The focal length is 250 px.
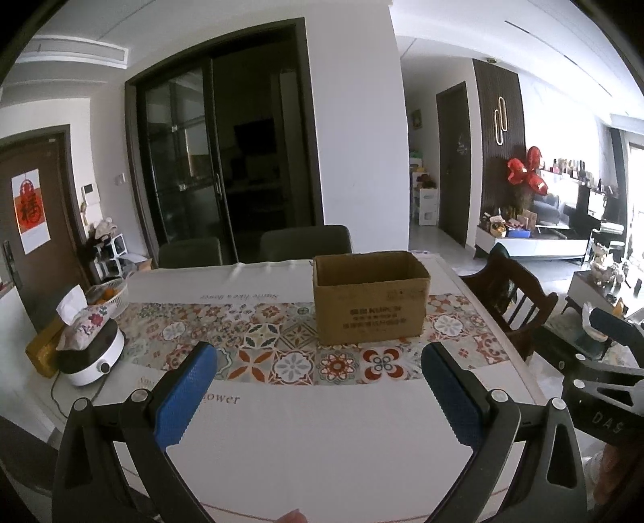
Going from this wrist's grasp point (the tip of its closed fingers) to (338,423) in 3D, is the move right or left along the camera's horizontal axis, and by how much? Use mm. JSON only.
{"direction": "right", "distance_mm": 32}

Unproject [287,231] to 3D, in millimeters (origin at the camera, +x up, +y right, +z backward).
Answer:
(168, -127, -974)

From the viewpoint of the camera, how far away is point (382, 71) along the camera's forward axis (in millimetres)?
1151

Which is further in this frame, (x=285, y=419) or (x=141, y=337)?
(x=141, y=337)

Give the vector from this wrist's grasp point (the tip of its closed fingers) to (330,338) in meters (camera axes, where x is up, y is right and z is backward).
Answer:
(-0.103, 0.025, -0.380)

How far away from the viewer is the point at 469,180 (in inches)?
95.48

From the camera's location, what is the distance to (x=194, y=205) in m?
1.753

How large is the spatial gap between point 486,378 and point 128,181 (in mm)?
2462

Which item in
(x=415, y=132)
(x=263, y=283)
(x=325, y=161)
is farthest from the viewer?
(x=415, y=132)

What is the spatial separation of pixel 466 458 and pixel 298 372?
35.0 centimetres

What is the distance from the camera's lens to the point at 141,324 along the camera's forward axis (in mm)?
628

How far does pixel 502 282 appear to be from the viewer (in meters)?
0.708

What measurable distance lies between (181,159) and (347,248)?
5.127 feet

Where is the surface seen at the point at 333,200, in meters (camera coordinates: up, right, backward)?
(0.480, 0.092, -1.575)

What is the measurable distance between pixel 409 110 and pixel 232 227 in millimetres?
3933

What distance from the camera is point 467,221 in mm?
2588

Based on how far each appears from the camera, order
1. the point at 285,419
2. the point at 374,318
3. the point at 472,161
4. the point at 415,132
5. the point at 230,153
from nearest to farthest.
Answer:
the point at 285,419
the point at 374,318
the point at 230,153
the point at 472,161
the point at 415,132

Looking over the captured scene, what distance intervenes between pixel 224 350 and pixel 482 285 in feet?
2.880

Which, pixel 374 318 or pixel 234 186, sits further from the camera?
pixel 234 186

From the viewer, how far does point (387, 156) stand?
142.5 centimetres

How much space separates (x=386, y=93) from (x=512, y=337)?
4.954 ft

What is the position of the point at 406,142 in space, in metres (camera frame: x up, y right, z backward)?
(0.852, 0.568, -1.370)

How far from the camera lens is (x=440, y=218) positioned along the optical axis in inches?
135.26

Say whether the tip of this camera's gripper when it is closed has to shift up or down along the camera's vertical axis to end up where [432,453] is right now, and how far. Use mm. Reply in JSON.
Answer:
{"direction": "down", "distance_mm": 235}

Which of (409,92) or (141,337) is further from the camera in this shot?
(409,92)

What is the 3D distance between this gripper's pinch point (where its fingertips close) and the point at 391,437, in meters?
0.306

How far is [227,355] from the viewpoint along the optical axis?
514mm
